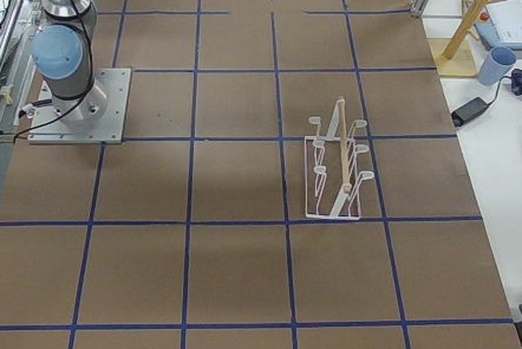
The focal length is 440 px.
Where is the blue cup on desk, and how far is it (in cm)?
(500, 59), 130.5 cm
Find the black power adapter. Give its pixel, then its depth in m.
(476, 105), 1.301 m
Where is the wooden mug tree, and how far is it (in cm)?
(454, 56), 139.8 cm
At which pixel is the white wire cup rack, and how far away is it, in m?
(333, 179), 1.114 m
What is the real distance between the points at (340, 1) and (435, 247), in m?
0.847
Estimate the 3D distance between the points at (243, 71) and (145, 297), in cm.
69.0
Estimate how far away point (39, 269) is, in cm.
100.6
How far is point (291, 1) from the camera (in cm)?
144.0
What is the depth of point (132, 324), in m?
0.950
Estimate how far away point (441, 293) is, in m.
0.974
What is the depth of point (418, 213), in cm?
106.7
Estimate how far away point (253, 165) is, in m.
1.143
